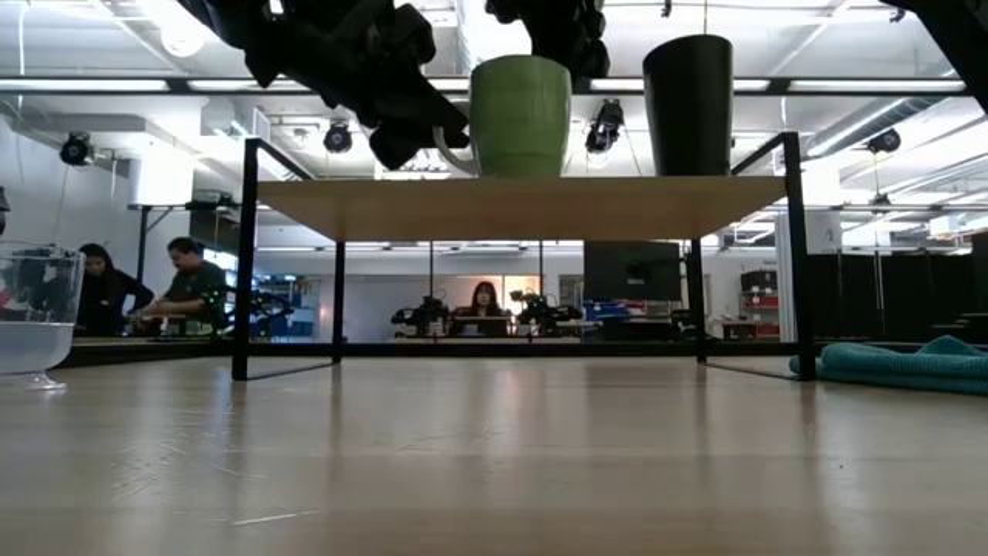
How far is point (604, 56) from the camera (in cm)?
50.7
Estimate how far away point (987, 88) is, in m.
0.395
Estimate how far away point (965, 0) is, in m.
0.381
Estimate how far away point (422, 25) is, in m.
0.463
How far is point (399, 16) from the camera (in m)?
0.398
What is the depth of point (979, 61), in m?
0.390
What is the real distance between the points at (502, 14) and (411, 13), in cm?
9.3
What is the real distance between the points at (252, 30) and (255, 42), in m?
0.021
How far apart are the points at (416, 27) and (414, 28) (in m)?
0.002
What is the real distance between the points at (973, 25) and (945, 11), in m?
0.025
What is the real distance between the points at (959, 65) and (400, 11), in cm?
45.2
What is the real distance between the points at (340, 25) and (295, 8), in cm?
14.8
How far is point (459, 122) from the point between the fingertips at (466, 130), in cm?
1.7
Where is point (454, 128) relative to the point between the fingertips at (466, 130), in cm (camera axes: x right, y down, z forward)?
-1.2, -0.6, 1.5
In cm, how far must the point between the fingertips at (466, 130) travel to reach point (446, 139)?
2.2
